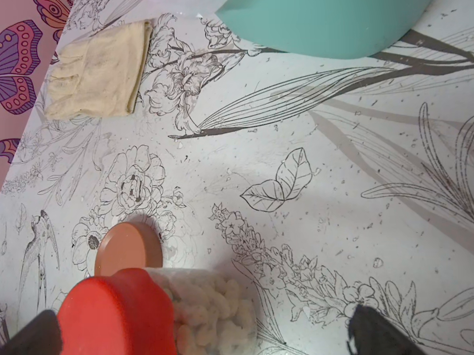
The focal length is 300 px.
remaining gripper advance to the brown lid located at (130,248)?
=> 0.172m forward.
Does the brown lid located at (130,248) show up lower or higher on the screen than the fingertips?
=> Higher.
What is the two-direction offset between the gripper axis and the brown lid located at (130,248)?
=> 0.077m left, 0.126m down.
